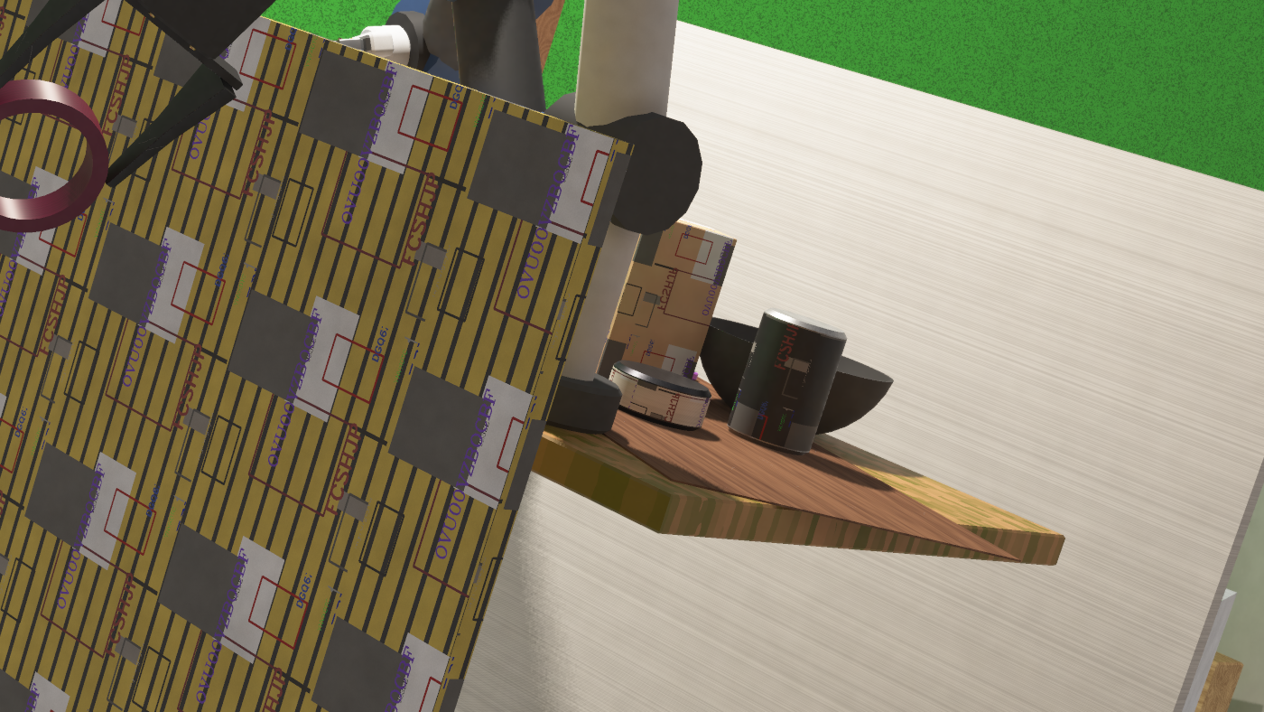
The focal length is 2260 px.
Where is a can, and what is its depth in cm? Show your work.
Location: (786, 381)
Edge pixels: (765, 446), (808, 317)
Apparent size = √((808 - 765)² + (446 - 317)²) = 136 px
Real size ≈ 11.4 cm
Depth = focal length · real size / apparent size = 2260 · 11.4 / 136 = 189.4 cm
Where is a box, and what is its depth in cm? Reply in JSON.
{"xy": [668, 298], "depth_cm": 200.4}
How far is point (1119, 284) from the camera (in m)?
2.30
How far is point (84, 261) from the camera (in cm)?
168.3
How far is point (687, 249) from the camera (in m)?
2.00
